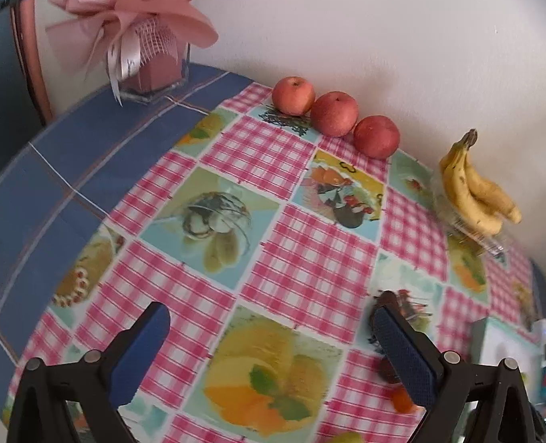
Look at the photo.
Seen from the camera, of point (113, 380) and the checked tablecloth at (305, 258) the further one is the checked tablecloth at (305, 258).
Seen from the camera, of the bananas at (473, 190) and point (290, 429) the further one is the bananas at (473, 190).
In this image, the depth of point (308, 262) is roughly 0.25 meters.
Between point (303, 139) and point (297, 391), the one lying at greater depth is point (303, 139).
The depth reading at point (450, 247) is 0.30 meters.
